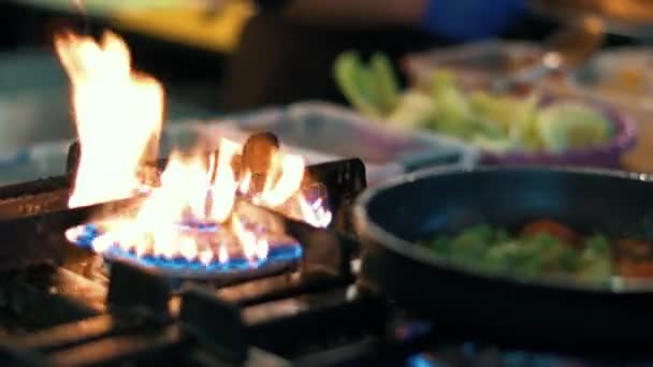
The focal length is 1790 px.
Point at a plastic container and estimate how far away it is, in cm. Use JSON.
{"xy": [357, 140], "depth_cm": 170.4}
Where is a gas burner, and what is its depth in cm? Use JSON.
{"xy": [188, 264], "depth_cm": 110.6}
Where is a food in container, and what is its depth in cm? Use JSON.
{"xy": [489, 116], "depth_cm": 179.5}
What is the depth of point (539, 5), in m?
2.56
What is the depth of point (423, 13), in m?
2.30
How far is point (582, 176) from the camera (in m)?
1.19
